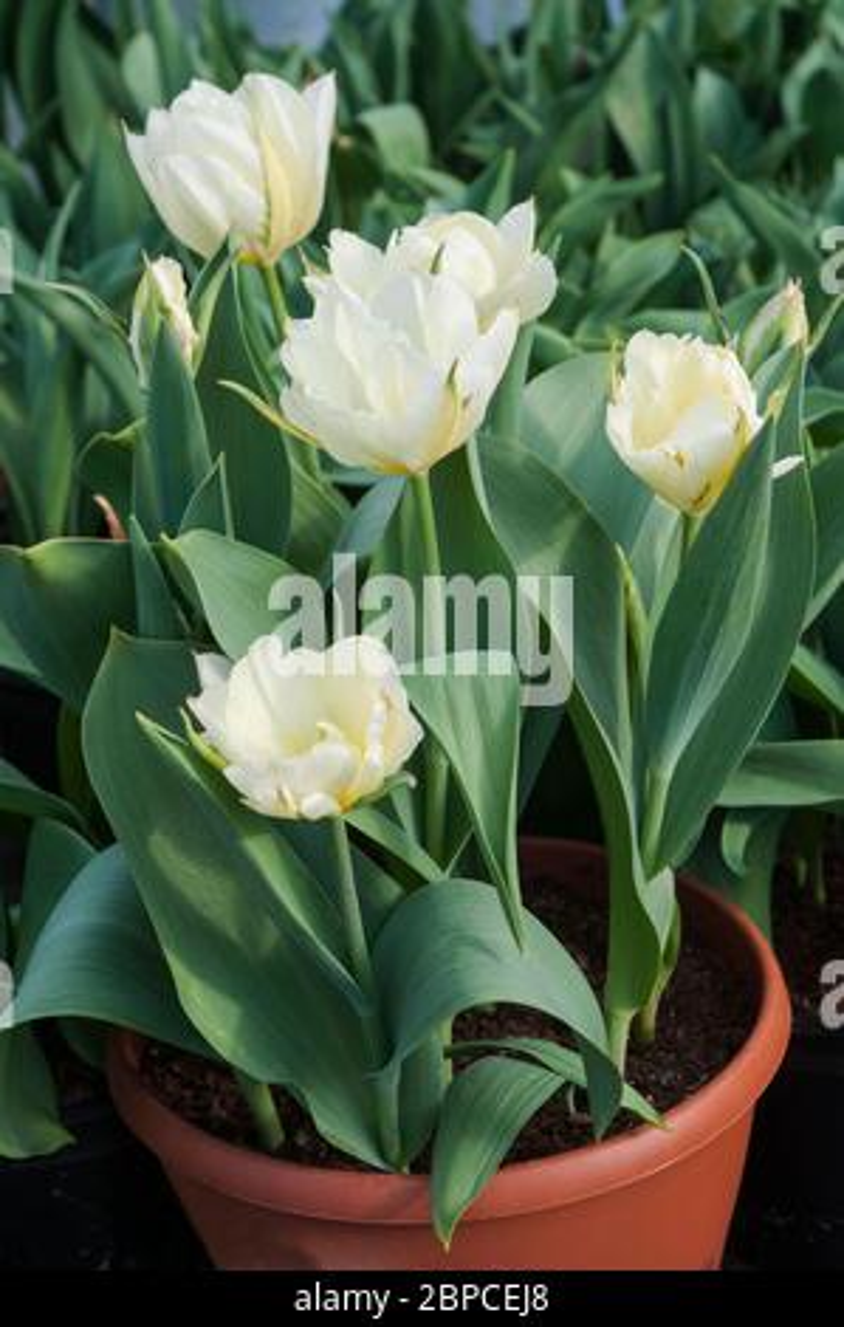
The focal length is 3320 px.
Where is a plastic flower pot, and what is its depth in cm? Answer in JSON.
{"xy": [523, 1201], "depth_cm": 111.7}
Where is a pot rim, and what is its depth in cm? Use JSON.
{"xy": [509, 1178], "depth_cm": 111.4}
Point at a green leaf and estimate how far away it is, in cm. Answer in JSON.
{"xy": [227, 904], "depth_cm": 109.8}
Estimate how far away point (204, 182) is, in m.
1.128
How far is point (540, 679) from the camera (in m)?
1.145
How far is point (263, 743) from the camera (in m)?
0.969
